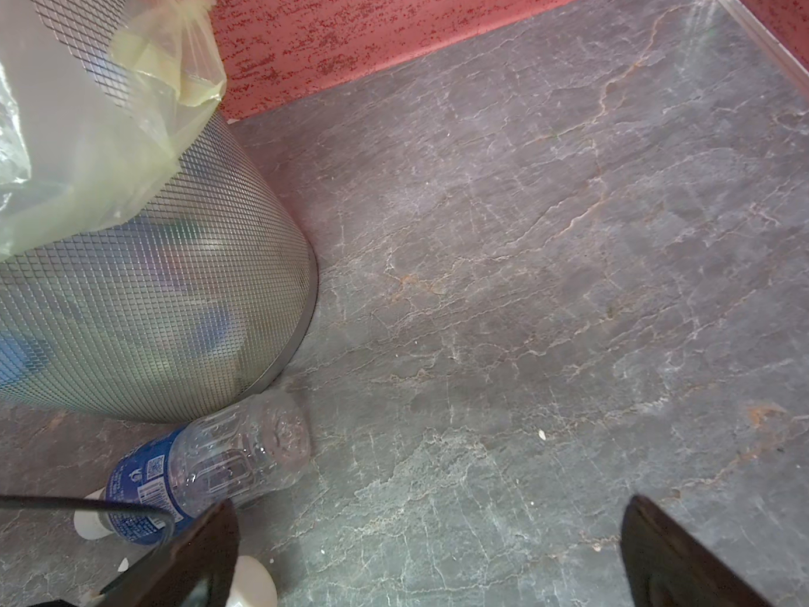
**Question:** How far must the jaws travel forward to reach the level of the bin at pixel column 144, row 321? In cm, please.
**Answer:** 14.4 centimeters forward.

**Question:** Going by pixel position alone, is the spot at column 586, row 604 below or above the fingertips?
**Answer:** The spot at column 586, row 604 appears below the fingertips in the 2D image.

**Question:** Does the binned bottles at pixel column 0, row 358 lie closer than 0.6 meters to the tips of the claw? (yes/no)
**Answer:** Yes

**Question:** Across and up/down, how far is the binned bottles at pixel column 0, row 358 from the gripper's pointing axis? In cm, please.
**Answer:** The alignment correction needed for the binned bottles at pixel column 0, row 358 in the gripper's own frame is 21.3 centimeters to the left and 2.8 centimeters down.

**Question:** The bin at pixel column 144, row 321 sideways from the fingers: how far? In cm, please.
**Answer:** Roughly 16.4 centimeters to the left for the bin at pixel column 144, row 321.

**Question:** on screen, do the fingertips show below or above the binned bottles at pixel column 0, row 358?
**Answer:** In the shot, the fingertips are below the binned bottles at pixel column 0, row 358.

